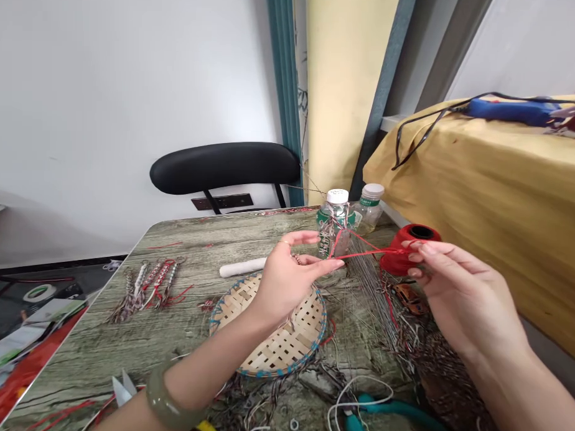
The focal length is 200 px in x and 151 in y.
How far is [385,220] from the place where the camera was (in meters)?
0.541

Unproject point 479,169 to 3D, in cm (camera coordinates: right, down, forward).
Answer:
(22.3, -7.1, 22.3)

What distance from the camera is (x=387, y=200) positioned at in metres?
0.408

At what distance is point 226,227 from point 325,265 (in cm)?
40.9

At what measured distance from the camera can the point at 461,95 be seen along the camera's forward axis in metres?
0.297

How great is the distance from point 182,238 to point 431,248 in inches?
21.80

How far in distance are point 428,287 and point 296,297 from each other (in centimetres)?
14.9

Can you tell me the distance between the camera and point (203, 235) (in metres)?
0.539

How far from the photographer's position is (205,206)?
3.038 ft

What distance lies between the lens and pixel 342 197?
288mm

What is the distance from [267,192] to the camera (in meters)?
0.905

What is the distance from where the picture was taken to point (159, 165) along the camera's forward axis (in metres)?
0.608

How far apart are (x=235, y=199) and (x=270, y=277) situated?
0.777m

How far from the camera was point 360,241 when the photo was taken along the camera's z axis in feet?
1.538

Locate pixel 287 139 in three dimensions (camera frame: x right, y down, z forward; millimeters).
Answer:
(0, -324, 626)

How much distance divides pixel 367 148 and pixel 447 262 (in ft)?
1.295

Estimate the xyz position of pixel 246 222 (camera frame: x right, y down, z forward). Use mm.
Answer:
(-119, 26, 570)

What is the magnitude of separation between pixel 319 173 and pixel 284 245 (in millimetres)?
355
